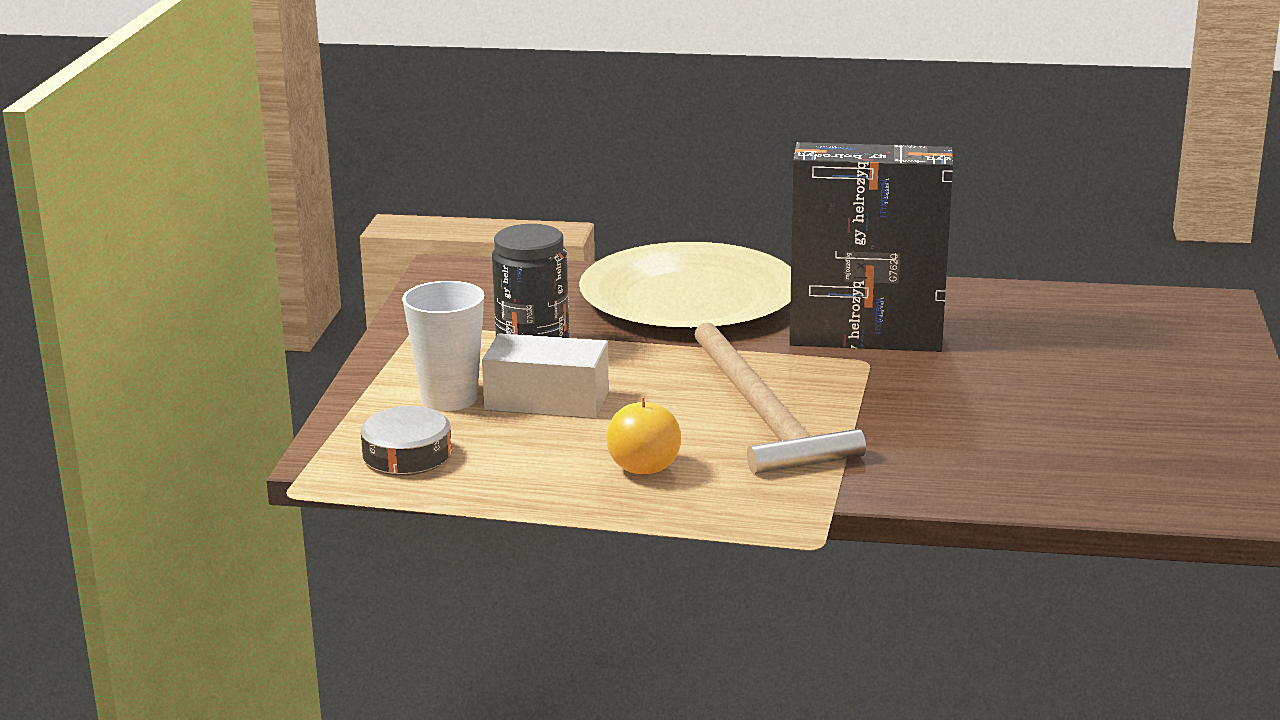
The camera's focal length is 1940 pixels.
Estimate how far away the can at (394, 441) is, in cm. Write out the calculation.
True span: about 8.3 cm
Opposite edges: (361, 441), (450, 441)
Apparent span = 450 - 361 = 89 px
Depth = focal length * true span / apparent span = 1940 * 8.3 / 89 = 180.9 cm
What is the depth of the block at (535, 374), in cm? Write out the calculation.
True span: about 12.5 cm
Opposite edges: (482, 371), (608, 380)
Apparent span = sqrt((608 - 482)^2 + (380 - 371)^2) = 126 px
Depth = focal length * true span / apparent span = 1940 * 12.5 / 126 = 192.5 cm
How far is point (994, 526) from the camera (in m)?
1.730
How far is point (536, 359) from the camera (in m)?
1.913
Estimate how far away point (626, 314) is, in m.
2.122
